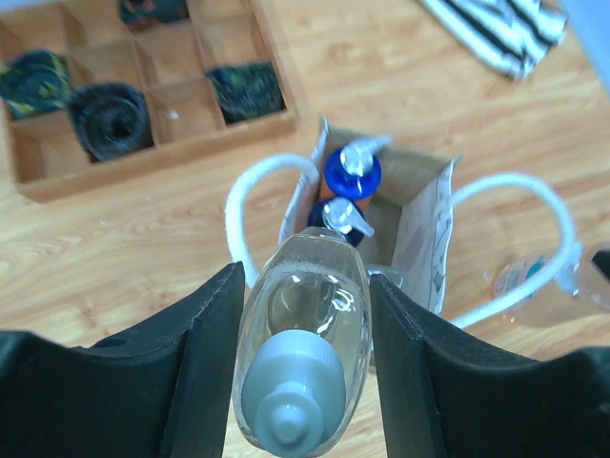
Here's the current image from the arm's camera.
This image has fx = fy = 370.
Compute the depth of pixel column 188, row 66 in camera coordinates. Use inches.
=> 20.9 in
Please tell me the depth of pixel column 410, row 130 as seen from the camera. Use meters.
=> 0.523 m
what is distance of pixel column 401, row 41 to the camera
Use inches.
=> 21.9 in
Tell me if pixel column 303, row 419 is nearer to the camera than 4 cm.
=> No
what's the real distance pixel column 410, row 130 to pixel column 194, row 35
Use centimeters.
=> 32.6 cm
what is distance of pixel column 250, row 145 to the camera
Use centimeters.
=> 50.8 cm
